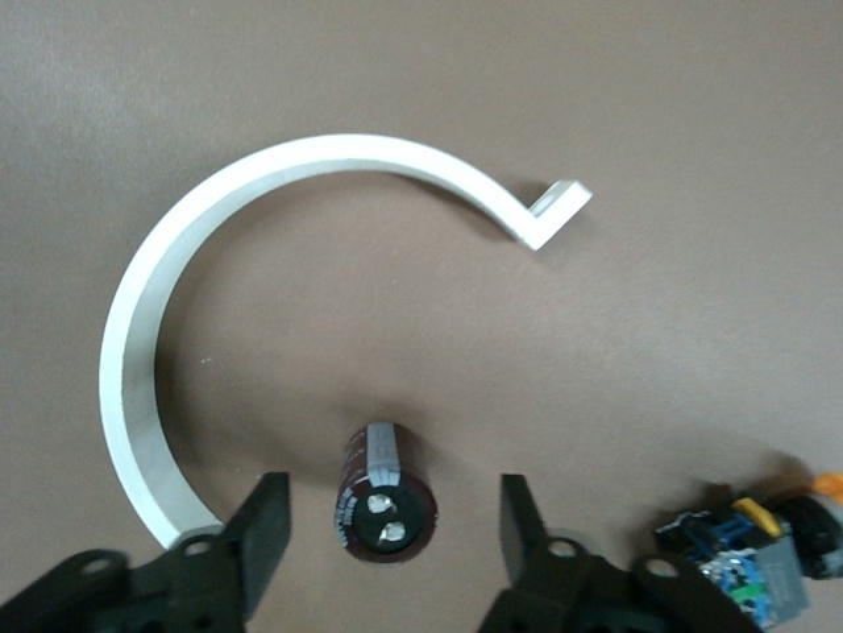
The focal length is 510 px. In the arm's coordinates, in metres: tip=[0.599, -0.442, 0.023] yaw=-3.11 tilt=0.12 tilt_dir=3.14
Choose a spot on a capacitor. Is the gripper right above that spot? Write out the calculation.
Capacitor: pixel (385, 496)
Going straight down, the gripper lands at: (393, 515)
Offset right in the image ≈ -0.003 m
Offset up in the image ≈ 0.016 m
Image right, in the arm's axes = (cos(yaw), sin(yaw)) = (cos(-3.11), sin(-3.11)) = (-1.000, -0.032)
Image up, in the arm's axes = (-sin(yaw), cos(yaw)) = (0.032, -1.000)
Move = offset right × image right + offset up × image up = -0.003 × (-1.000, -0.032) + 0.016 × (0.032, -1.000) = (0.004, -0.016) m
New position = tip + move = (0.599, -0.442) + (0.004, -0.016) = (0.603, -0.458) m
Length of the move = √(0.004² + (-0.016)²) = 0.016 m
Lined up (within 0.02 m)? 0.016 < 0.02, so yes
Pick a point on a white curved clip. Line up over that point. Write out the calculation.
White curved clip: pixel (166, 256)
Going straight down, the gripper lands at: (393, 515)
Offset right in the image ≈ -0.065 m
Offset up in the image ≈ 0.084 m
Image right, in the arm's axes = (cos(yaw), sin(yaw)) = (cos(-3.11), sin(-3.11)) = (-1.000, -0.032)
Image up, in the arm's axes = (-sin(yaw), cos(yaw)) = (0.032, -1.000)
Move = offset right × image right + offset up × image up = -0.065 × (-1.000, -0.032) + 0.084 × (0.032, -1.000) = (0.068, -0.082) m
New position = tip + move = (0.599, -0.442) + (0.068, -0.082) = (0.667, -0.524) m
Length of the move = √(0.068² + (-0.082)²) = 0.107 m
Lined up already (within 0.02 m)? 0.107 ≥ 0.02, so no
